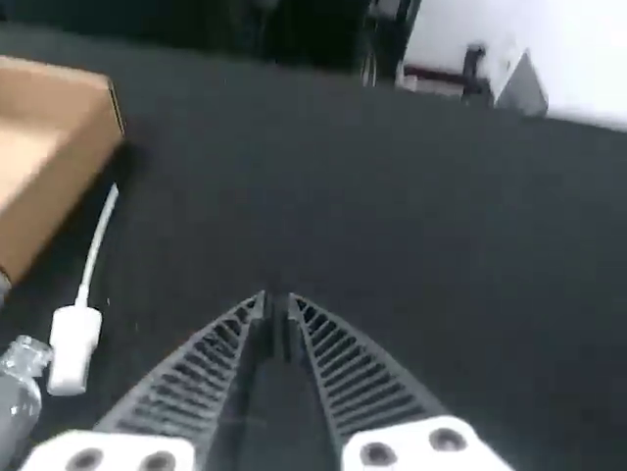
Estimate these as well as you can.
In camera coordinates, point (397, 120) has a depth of 399 mm.
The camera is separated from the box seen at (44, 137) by 339 mm.
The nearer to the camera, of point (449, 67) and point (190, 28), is point (190, 28).
